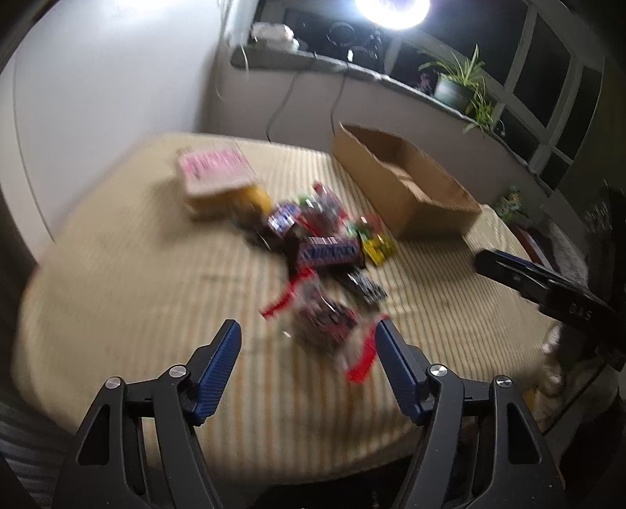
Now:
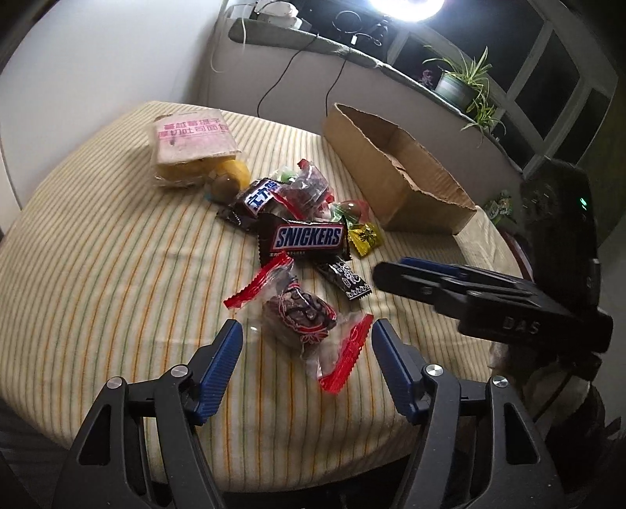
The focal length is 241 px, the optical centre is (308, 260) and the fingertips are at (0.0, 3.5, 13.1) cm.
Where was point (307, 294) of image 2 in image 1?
[331, 301]
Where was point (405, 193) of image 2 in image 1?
[412, 204]
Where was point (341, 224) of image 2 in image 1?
[356, 238]
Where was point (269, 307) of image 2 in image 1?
[300, 314]
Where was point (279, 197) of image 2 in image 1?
[300, 219]
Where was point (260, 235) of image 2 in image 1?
[286, 254]
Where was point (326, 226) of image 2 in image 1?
[343, 241]
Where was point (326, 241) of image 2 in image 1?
[344, 254]
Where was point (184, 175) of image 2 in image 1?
[210, 204]
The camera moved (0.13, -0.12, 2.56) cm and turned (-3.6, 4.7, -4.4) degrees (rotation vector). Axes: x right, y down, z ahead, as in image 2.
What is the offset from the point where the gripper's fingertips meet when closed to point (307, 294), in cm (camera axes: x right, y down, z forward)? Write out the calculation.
In image 1: (331, 301)
Lens distortion: small
With the camera's turn undone = (331, 301) rotated by (3.6, -4.7, 4.4) degrees = (308, 286)
Parallax in y = 286 - 294 = -8 px, too small to triangulate
Depth by eye ≈ 13.6 cm
Right of the camera = (x - centre x) × depth / focal length = (307 - 308) × 13.6 / 241 = -0.1 cm
Down from the camera = (y - centre y) × depth / focal length = (294 - 260) × 13.6 / 241 = 1.9 cm
Offset = (right, down, depth) - fingertips = (-0.1, 1.9, 13.6) - (0.0, 3.5, 13.1) = (-0.1, -1.6, 0.5) cm
Would the fingertips close on that exact spot? maybe
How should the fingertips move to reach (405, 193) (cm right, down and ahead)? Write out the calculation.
In image 1: (412, 204)
Lens distortion: too large to triangulate
Depth by eye ≈ 23.3 cm
Right of the camera ≈ 10.2 cm
Down from the camera ≈ -7.0 cm
Offset = (right, down, depth) - fingertips = (10.2, -7.0, 23.3) - (0.0, 3.5, 13.1) = (10.2, -10.5, 10.2) cm
Would the fingertips close on that exact spot? no
